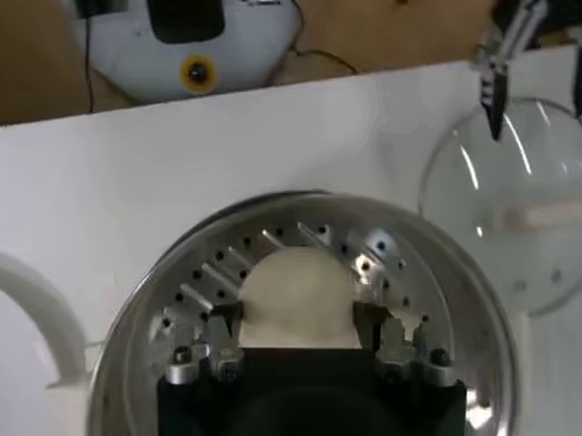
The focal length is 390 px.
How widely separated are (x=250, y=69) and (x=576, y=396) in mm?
902

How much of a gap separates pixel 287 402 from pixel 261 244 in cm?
18.6

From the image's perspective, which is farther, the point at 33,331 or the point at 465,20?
the point at 465,20

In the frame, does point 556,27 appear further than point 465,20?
No

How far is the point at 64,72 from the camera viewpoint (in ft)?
3.481

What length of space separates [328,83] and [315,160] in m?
0.094

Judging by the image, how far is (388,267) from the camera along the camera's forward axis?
0.319 m

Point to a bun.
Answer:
(299,300)

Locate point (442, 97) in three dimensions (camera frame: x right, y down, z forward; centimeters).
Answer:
(19.1, -15.2, 49.5)

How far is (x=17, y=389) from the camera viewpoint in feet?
1.348

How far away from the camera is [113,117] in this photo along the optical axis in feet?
1.391

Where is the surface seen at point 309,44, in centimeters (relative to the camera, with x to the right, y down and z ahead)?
(5.6, -51.9, 116.2)

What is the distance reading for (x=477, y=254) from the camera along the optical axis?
20.12 inches

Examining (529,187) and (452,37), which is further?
(452,37)

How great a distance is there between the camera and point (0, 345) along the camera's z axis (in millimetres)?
406

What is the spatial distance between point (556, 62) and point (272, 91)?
14.95 inches

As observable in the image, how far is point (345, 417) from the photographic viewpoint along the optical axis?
124 mm

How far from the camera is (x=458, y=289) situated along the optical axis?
0.295 m
